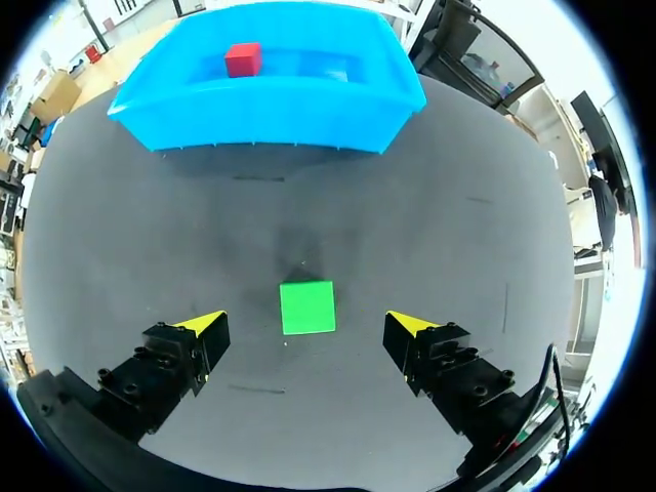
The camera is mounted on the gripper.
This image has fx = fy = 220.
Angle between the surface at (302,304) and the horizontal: 1 deg
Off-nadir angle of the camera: 12 deg
